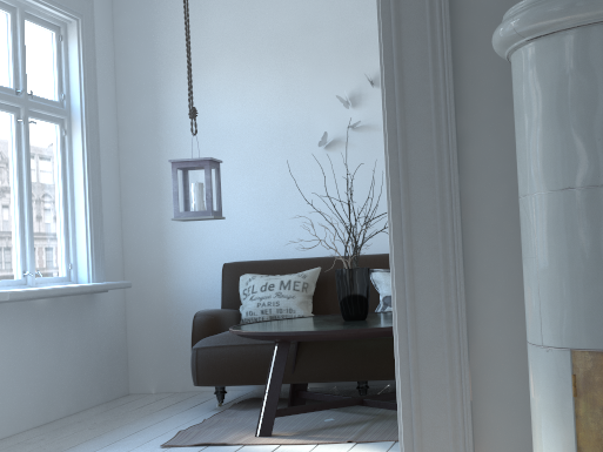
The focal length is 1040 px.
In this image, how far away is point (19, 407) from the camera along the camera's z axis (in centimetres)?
569

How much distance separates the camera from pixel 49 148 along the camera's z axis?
20.8 feet

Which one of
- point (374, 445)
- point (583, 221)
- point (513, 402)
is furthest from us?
point (374, 445)

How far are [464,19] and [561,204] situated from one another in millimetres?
751

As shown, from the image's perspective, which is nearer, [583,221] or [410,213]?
[583,221]

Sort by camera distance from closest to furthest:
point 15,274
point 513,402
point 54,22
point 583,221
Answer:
point 583,221
point 513,402
point 15,274
point 54,22

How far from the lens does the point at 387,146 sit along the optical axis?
8.61 ft

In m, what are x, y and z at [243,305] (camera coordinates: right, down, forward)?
(-0.34, 0.48, 6.39)

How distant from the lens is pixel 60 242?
6.41m

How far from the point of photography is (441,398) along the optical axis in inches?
100

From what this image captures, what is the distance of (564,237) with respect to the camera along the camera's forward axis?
2020mm

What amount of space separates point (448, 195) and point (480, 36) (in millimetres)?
413

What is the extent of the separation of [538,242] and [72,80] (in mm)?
4866

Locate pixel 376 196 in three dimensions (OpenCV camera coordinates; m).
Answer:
(0.48, -0.19, 6.67)

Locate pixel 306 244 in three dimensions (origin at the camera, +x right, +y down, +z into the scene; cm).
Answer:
(3, 12, 678)

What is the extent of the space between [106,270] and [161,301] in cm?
43

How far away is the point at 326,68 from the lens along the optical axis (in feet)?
22.2

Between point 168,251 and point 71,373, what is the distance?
3.63ft

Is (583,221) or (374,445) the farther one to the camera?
(374,445)

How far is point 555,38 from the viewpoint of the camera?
203 centimetres

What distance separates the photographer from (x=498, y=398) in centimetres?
256

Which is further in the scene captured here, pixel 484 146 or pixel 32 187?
pixel 32 187

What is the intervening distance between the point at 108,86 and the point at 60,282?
1425 millimetres
